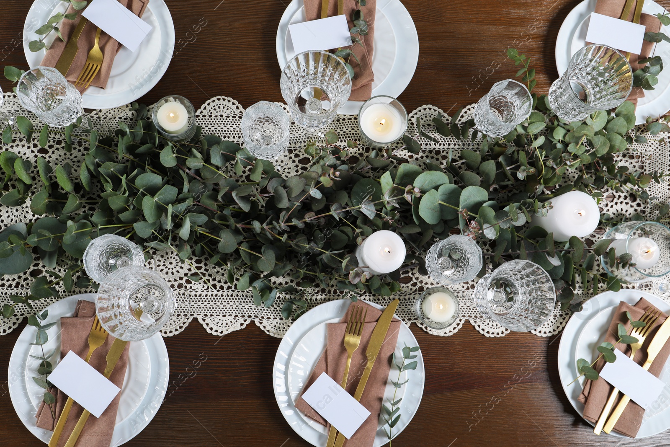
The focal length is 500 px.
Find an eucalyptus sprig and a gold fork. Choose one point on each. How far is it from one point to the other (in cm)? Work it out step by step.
Eucalyptus sprig: at (43, 358), depth ≈ 70.0 cm
Gold fork: at (635, 349), depth ≈ 75.4 cm
Gap across the image ≈ 86.2 cm
Depth gap = 75.4 − 70.0 = 5.4 cm
Total distance = √(gap across the image² + depth gap²) = √(86.2² + 5.4²) = 86.4 cm
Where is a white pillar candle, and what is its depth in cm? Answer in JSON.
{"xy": [570, 215], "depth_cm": 68.3}
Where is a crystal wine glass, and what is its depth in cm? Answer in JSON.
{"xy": [516, 295], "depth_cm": 70.3}
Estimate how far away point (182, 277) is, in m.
0.747
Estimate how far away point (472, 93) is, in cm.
79.7
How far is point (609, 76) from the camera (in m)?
0.736
